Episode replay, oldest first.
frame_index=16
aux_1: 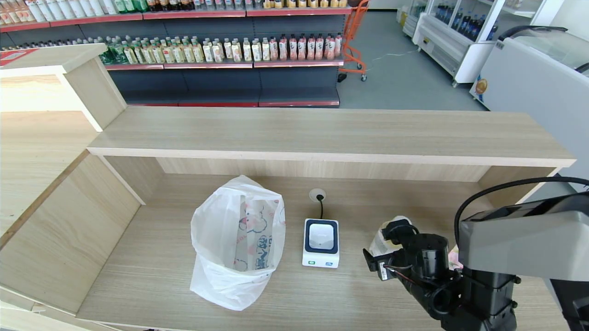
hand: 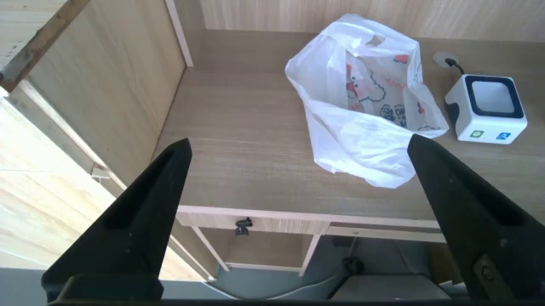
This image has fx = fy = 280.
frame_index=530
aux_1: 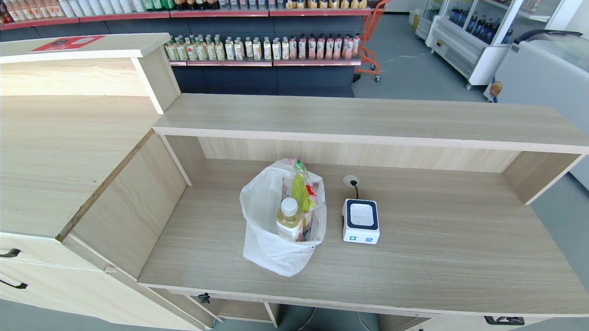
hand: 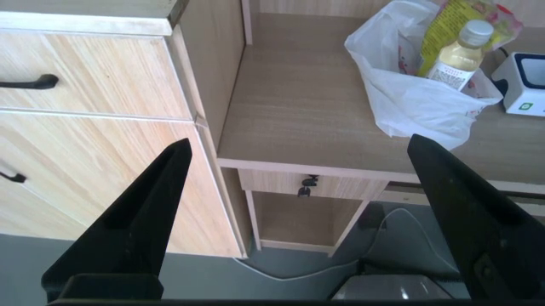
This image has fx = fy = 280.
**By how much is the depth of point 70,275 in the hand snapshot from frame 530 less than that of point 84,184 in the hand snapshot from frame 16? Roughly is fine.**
30 cm

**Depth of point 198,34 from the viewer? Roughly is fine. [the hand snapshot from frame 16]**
About 65 cm

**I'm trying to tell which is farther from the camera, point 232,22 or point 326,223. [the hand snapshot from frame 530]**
Point 326,223

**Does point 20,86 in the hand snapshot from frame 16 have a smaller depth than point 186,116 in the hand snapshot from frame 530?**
Yes

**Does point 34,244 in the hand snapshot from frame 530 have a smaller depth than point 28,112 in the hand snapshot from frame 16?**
No

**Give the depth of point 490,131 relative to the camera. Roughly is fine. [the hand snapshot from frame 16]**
About 49 cm

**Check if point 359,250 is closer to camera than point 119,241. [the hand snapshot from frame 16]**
No

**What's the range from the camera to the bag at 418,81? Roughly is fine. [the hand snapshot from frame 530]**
About 46 cm

